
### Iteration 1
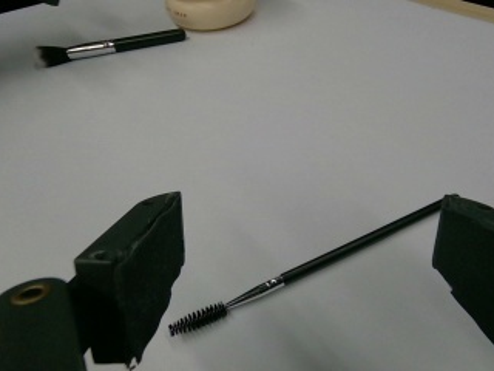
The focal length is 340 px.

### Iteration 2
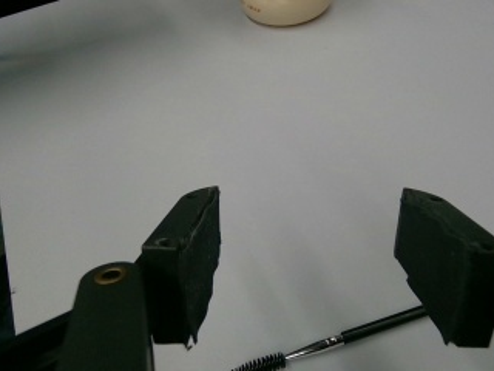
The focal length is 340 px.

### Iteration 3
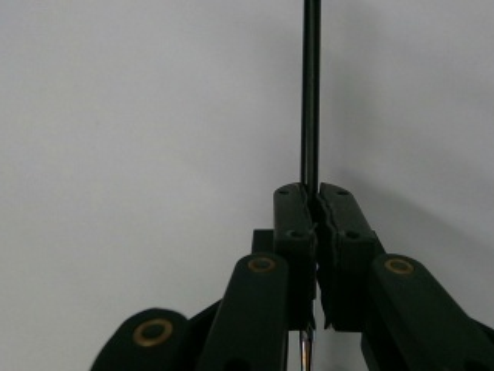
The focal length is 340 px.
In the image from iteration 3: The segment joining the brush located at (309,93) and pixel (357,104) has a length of 4.7 centimeters.
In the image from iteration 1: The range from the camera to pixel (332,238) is 17.7 centimeters.
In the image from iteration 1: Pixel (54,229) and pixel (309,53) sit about 25.7 centimeters from each other.
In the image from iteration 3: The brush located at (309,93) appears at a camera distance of 8.9 centimeters.
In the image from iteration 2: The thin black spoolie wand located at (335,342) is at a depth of 16.0 centimeters.
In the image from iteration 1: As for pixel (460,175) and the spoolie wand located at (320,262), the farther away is pixel (460,175).
